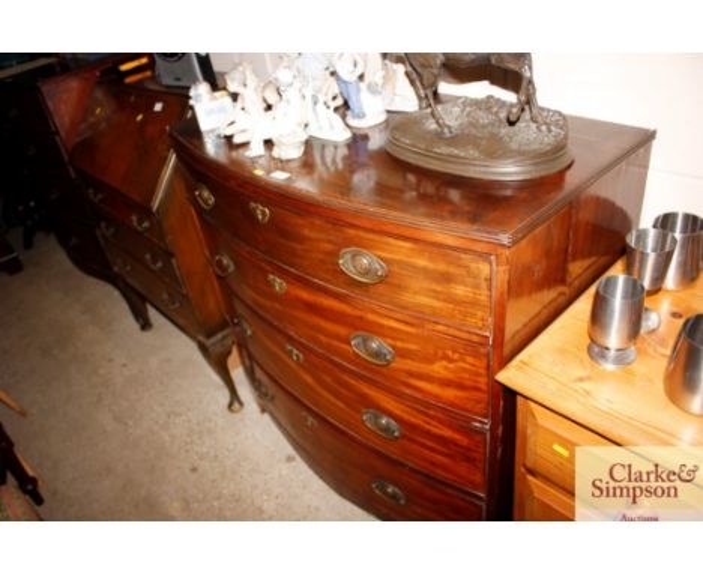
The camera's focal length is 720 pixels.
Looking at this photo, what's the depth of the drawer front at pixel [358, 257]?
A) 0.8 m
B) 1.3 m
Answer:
B
